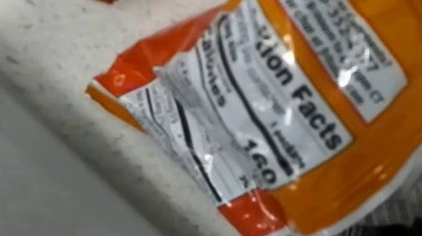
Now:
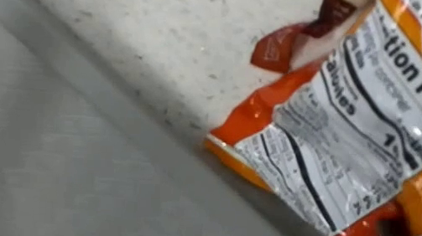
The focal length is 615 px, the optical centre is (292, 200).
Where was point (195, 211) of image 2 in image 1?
[16, 159]
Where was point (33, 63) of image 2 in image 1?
out of view
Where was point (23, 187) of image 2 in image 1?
out of view
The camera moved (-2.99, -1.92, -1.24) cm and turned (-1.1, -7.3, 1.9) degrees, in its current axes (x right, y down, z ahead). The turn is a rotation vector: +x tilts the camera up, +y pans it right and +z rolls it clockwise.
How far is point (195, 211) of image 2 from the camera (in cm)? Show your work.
Match in image 1: (16, 159)
Lens distortion: small
With the camera's turn undone = (16, 159) rotated by (1.1, 7.3, -1.9) degrees = (104, 157)
Shift in x = 104 - 195 = -91 px
Pixels from centre = 104 - 292 = -188 px
Depth = (focal length * move right - pixels from centre * move ahead) / shift = (615 * (-2.99) - (-188) * (-1.24)) / (-91) = (-1838.85 - 233.12) / (-91) = -2071.97 / (-91) = 22.8 cm
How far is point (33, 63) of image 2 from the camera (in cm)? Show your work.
Match in image 1: out of view, so can't triangulate
Depth ~ 20.1 cm
